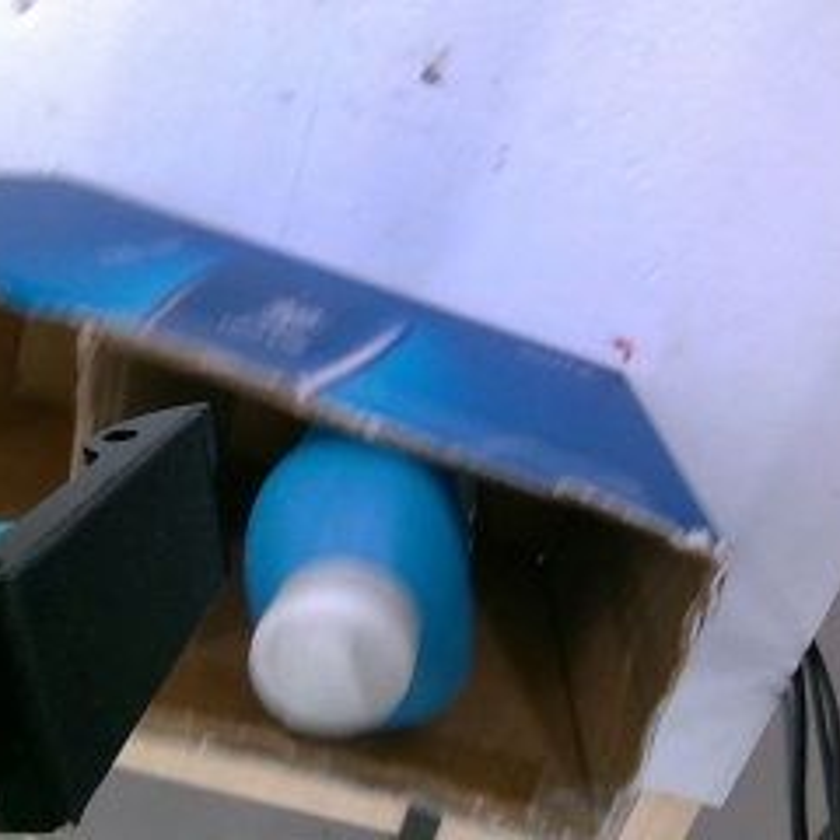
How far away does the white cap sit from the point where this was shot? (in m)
0.150 metres.
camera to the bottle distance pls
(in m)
0.166 metres.
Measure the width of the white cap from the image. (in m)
0.032 metres.
